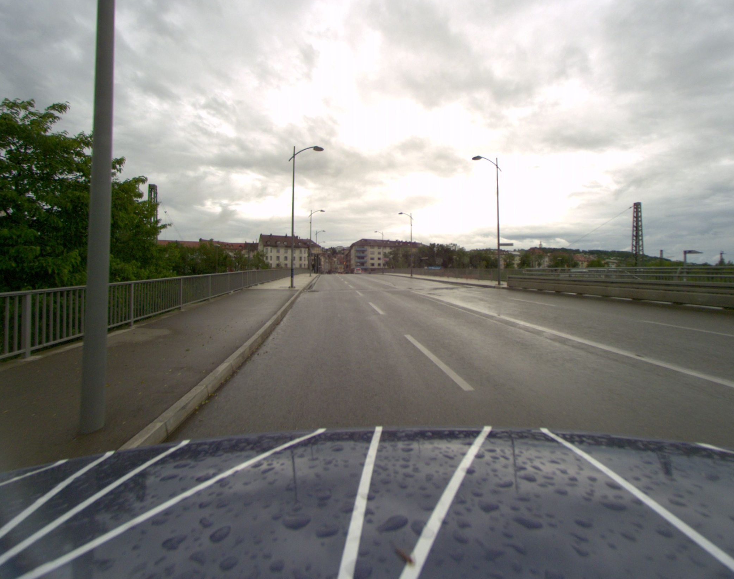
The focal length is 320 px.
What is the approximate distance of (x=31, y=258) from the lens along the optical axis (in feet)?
18.8

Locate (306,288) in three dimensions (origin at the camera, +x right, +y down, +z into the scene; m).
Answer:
(-3.87, -0.11, 20.92)

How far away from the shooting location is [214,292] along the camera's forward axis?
1293 centimetres

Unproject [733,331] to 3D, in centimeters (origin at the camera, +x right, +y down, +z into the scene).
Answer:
(807, 91, 682)

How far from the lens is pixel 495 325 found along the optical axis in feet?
26.9

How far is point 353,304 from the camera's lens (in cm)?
1330

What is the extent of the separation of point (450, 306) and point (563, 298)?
6.10 metres

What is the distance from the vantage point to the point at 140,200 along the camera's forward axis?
6948 mm

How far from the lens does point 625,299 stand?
11506 millimetres

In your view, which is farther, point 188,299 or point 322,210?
point 322,210

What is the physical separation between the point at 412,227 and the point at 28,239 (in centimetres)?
3999

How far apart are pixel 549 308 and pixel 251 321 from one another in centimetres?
976

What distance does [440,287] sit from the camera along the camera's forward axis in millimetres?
21696

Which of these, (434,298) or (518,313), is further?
(434,298)

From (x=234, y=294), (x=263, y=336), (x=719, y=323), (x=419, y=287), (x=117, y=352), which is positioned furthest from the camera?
(x=419, y=287)

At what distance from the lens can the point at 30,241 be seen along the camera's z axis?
5708mm

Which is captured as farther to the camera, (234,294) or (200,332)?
(234,294)

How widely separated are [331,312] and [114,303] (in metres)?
5.92

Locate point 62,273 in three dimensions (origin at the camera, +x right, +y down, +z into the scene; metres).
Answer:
(-5.58, -0.32, 6.15)

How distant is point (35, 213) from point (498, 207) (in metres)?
21.4

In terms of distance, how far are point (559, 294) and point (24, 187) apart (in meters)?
17.9

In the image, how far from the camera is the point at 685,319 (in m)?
8.37

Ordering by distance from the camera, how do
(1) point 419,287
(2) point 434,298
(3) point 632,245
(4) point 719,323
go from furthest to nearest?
(3) point 632,245
(1) point 419,287
(2) point 434,298
(4) point 719,323
